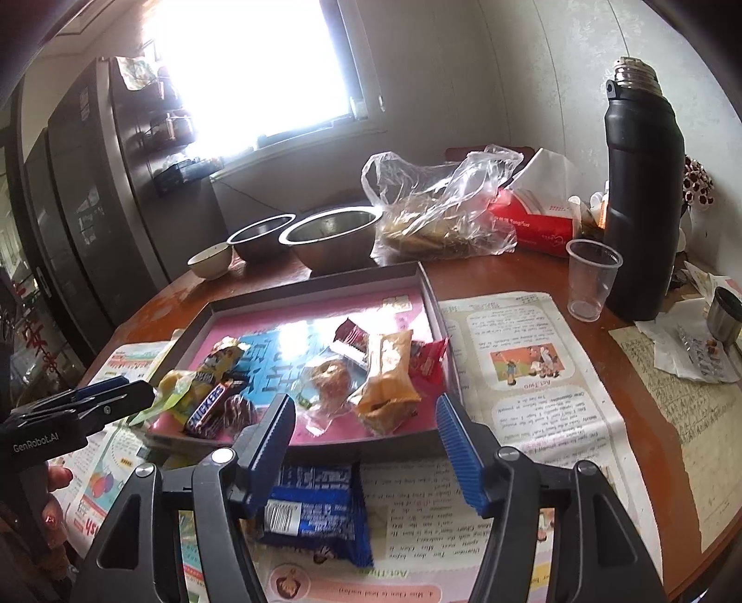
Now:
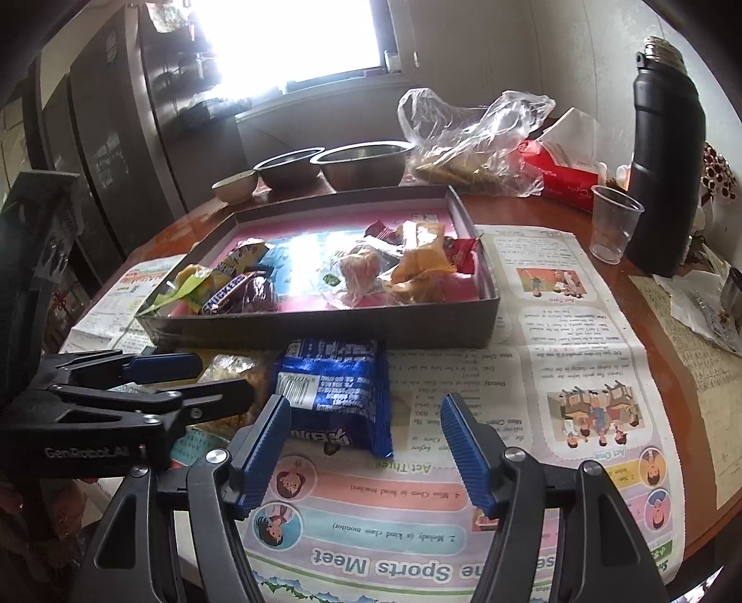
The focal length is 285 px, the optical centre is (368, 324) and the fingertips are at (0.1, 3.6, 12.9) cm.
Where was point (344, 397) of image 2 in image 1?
[324, 524]
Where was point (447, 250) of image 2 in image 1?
[414, 361]
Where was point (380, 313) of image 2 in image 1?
[351, 445]
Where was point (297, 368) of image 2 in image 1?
[281, 495]
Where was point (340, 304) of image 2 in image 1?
[314, 426]
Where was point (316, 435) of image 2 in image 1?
[305, 551]
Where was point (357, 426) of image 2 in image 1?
[338, 546]
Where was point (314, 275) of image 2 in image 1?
[289, 384]
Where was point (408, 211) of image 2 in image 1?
[379, 293]
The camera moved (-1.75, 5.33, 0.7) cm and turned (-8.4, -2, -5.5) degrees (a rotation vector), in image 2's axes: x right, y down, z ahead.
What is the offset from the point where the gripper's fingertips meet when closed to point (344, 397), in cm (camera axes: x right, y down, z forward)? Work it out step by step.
Match in image 1: (324, 524)
Lens distortion: too large to triangulate
Depth ≈ 14.1 cm
Right of the camera = (x − centre x) × depth / focal length = (344 − 368) × 14.1 / 285 = -1.2 cm
Down from the camera = (y − centre y) × depth / focal length = (397 − 324) × 14.1 / 285 = 3.6 cm
Offset = (right, down, depth) − fingertips = (-1.2, 3.6, 14.1) − (0.1, 3.6, 12.9) = (-1.3, 0.0, 1.2) cm
Between the fingers? maybe
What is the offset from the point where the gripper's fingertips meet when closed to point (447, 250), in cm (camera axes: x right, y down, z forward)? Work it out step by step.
Match in image 1: (414, 361)
Lens distortion: small
Corrected for the turn = (414, 361) rotated by (8.4, 2, 5.5) degrees = (422, 324)
Parallax in y = 324 − 250 = 74 px
Pixels from centre = 324 − 324 = 0 px
Depth = (focal length × move down − pixels from centre × move ahead) / parallax = (285 × 5.33 − 0 × 0.7) / 74 = (1519.05 − 0) / 74 = 1519.05 / 74 = 20.5 cm
Right of the camera ≈ 6.0 cm
Down from the camera ≈ -5.6 cm
Offset = (right, down, depth) − fingertips = (6.0, -5.6, 20.5) − (0.1, 3.6, 12.9) = (5.9, -9.2, 7.6) cm
Between the fingers? no
